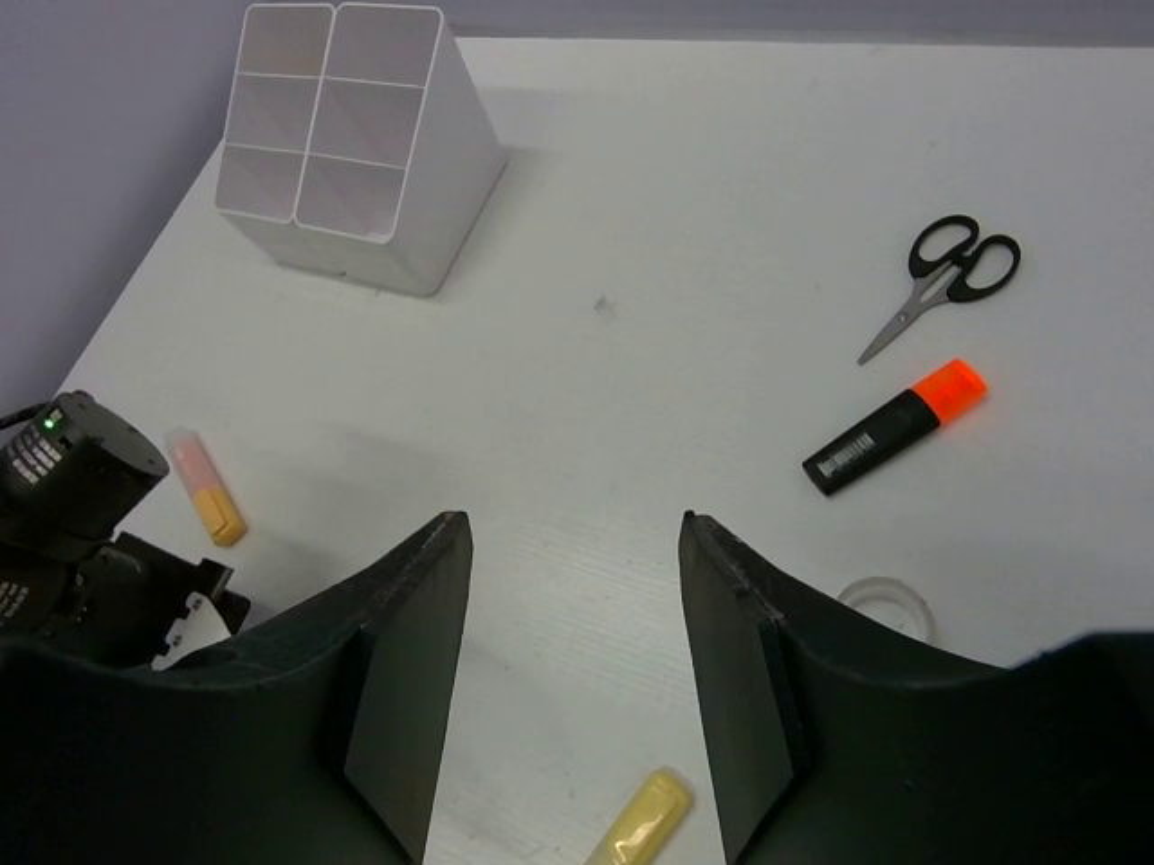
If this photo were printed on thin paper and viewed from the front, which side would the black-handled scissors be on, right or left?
Right.
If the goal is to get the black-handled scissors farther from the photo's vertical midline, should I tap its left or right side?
Left.
